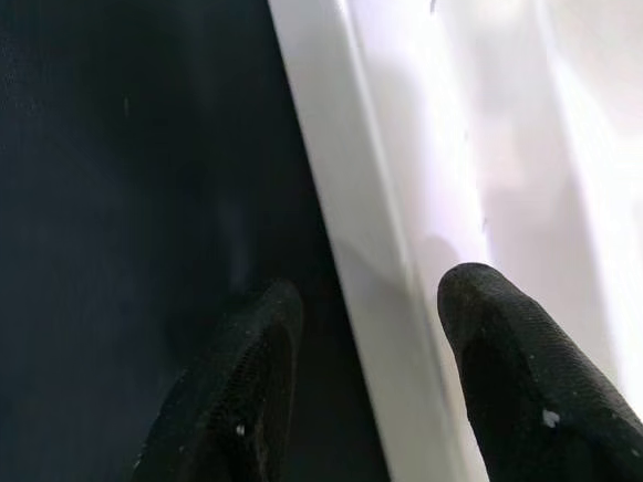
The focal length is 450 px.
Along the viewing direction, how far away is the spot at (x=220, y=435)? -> 2.4 inches
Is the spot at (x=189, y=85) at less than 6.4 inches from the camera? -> yes
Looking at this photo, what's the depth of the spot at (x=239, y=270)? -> 4.7 inches
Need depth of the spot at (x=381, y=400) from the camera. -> 4.6 inches
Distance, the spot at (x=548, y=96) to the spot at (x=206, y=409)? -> 5.3 inches
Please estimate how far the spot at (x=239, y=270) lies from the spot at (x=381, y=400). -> 2.0 inches
